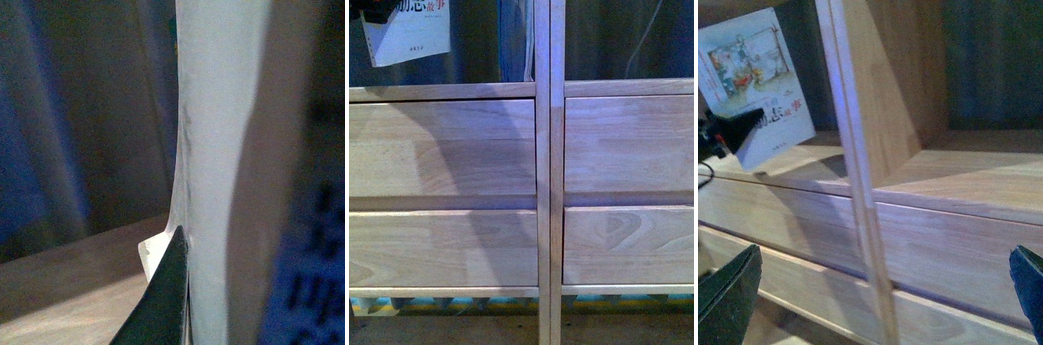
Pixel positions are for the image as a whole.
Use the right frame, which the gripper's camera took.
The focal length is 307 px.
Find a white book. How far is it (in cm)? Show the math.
Position in the image: (746, 65)
Edge pixels: (708, 105), (791, 60)
Size in the image = √((791 - 708)² + (105 - 60)²) = 94 px
Real size ≈ 13.7 cm
Distance = focal length · real size / size in the image = 307 · 13.7 / 94 = 44.7 cm
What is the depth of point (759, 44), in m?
0.431
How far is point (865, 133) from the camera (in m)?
0.396
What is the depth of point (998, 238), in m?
0.349
